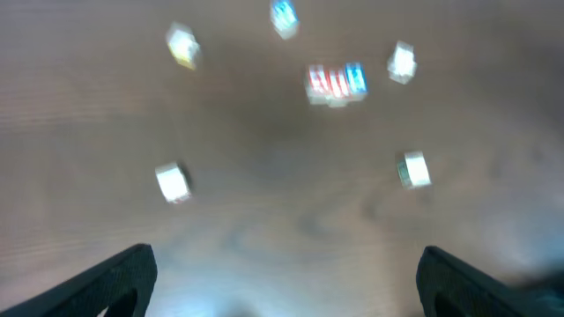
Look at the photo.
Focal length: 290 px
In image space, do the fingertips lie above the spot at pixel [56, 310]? yes
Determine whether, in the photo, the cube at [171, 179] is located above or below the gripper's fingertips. above
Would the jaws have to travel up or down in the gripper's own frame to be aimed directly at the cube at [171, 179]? down
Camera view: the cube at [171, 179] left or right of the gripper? left
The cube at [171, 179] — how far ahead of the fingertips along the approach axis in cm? 25.2
